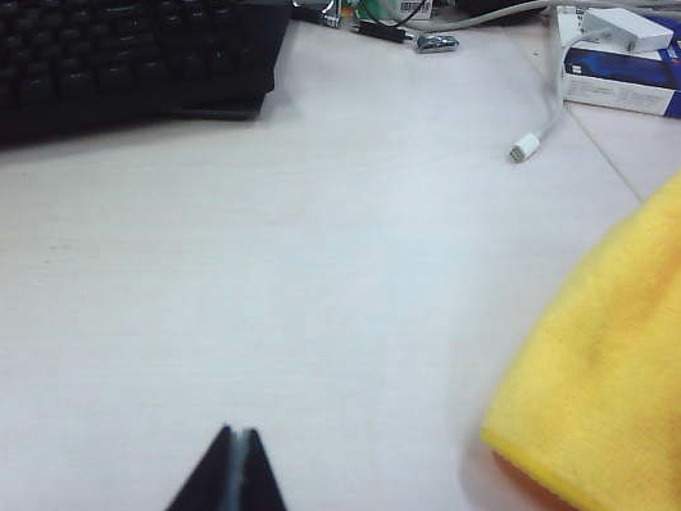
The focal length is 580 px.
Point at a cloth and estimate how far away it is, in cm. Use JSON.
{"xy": [590, 414], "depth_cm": 19.9}
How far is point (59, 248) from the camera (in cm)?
30.7
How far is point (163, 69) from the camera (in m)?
0.386
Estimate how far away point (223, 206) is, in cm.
33.8
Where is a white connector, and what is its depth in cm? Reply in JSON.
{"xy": [639, 35], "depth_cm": 46.5}
